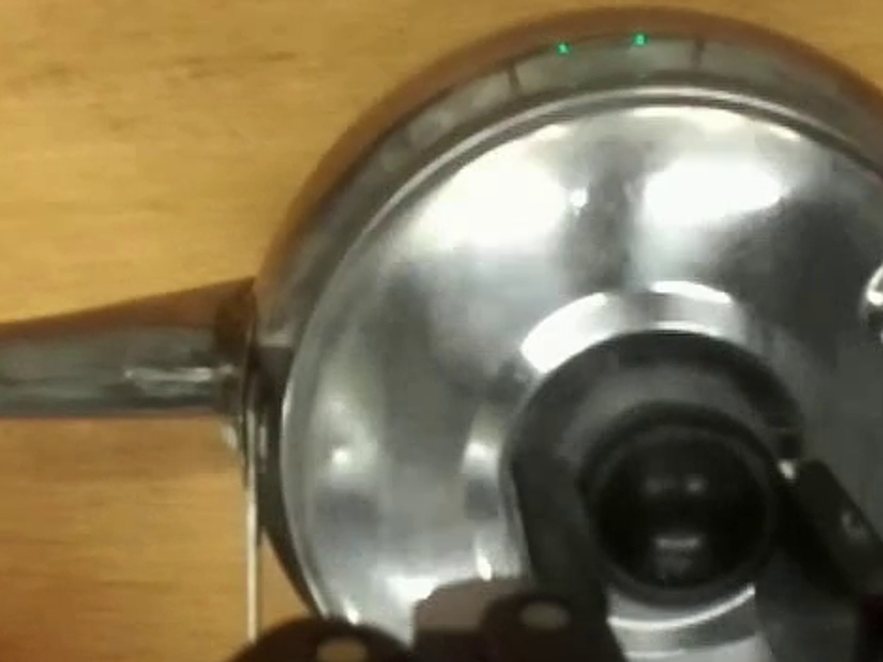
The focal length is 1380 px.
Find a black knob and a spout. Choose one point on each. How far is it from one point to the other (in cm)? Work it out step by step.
Black knob: at (676, 489), depth ≈ 16.0 cm
Spout: at (140, 357), depth ≈ 18.7 cm
Offset across the image ≈ 7.0 cm
Depth offset = 18.7 − 16.0 = 2.7 cm
Straight-line distance = √(offset across the image² + depth offset²) = √(7.0² + 2.7²) = 7.5 cm
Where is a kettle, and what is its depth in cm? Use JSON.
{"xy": [634, 225], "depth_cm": 16.7}
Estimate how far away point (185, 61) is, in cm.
24.0
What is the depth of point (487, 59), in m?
0.174
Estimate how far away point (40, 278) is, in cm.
25.1
